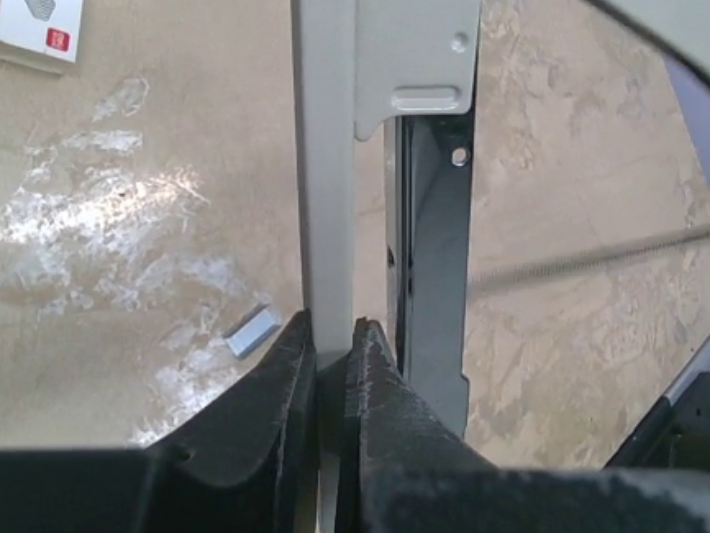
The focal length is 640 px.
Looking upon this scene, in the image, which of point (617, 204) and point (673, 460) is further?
point (617, 204)

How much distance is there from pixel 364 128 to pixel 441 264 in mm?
33

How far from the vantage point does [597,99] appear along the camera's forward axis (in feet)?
1.737

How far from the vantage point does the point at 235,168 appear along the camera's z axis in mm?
314

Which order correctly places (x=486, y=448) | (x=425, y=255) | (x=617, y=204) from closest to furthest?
(x=425, y=255) < (x=486, y=448) < (x=617, y=204)

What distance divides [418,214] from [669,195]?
1.784ft

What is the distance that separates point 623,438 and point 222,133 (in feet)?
1.207

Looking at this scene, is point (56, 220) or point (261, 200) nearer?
point (56, 220)

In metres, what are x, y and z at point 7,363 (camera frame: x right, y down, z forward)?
(-0.131, 0.036, 0.245)

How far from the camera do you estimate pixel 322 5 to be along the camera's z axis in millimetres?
92

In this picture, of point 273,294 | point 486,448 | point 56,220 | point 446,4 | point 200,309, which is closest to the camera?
point 446,4

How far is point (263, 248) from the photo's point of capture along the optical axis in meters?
0.317

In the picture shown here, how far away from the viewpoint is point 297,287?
0.326m

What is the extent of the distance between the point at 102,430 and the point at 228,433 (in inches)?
7.96

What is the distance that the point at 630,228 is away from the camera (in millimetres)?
529

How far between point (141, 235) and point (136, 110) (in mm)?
57

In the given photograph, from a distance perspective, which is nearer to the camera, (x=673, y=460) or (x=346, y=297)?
(x=346, y=297)

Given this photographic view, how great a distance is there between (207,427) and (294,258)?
0.796ft

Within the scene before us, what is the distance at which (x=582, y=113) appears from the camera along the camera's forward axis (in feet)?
1.678

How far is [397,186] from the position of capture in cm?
11.7

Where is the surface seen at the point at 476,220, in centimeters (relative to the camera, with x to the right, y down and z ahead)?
(7.9, -3.0, 41.4)

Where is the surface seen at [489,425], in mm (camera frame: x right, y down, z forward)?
(82, 97, 394)

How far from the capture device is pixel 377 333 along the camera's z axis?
13.3 centimetres
